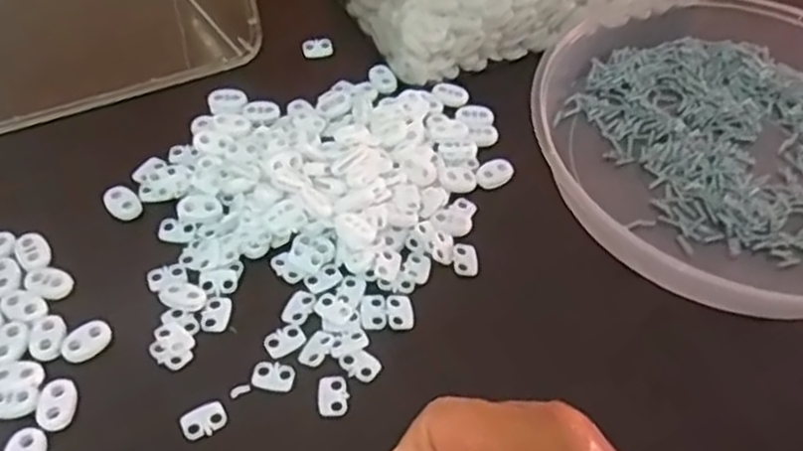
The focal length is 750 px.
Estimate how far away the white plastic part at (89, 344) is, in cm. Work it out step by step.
Edges: (62, 356), (110, 326)
Actual size ≈ 2.6 cm
Size in pixels = √((110 − 62)² + (356 − 326)²) = 57 px
Depth = focal length × actual size / size in pixels = 750 × 2.6 / 57 = 34.2 cm
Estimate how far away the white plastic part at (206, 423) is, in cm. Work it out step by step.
Edges: (182, 432), (226, 411)
Actual size ≈ 2.1 cm
Size in pixels = √((226 − 182)² + (432 − 411)²) = 49 px
Depth = focal length × actual size / size in pixels = 750 × 2.1 / 49 = 32.1 cm
